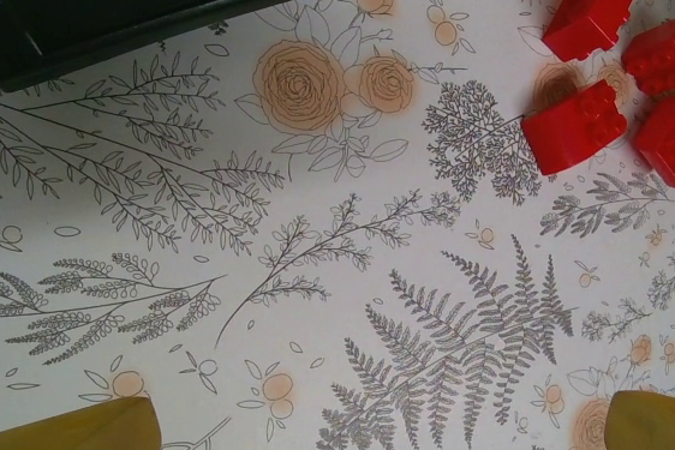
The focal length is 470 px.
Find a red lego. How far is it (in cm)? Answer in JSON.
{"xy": [565, 135], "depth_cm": 23.8}
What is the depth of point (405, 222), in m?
0.222
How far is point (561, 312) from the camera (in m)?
0.261
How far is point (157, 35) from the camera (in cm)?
15.5
